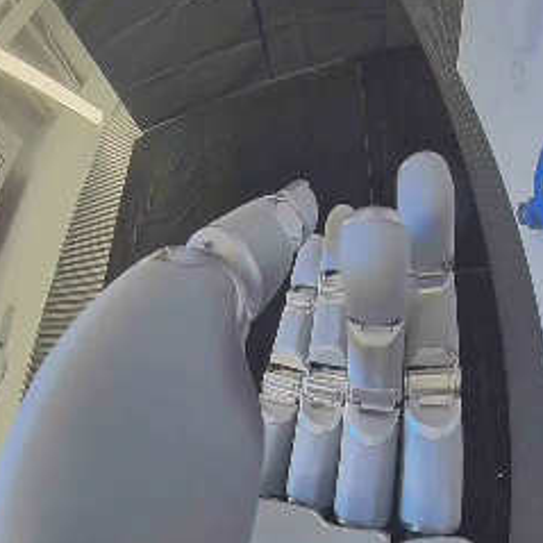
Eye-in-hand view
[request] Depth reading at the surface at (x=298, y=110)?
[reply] Approximately 108.9 cm
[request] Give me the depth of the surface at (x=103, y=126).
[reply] Approximately 165.1 cm
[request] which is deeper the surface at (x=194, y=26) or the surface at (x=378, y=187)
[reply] The surface at (x=194, y=26)
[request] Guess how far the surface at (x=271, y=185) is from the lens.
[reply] Approximately 96.4 cm
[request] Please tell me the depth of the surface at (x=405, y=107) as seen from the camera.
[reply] Approximately 96.6 cm
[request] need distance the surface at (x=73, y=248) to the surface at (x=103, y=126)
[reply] Approximately 83.3 cm
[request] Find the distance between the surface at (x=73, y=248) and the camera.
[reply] Approximately 115.4 cm
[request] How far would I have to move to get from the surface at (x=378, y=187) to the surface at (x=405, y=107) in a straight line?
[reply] Approximately 30.8 cm
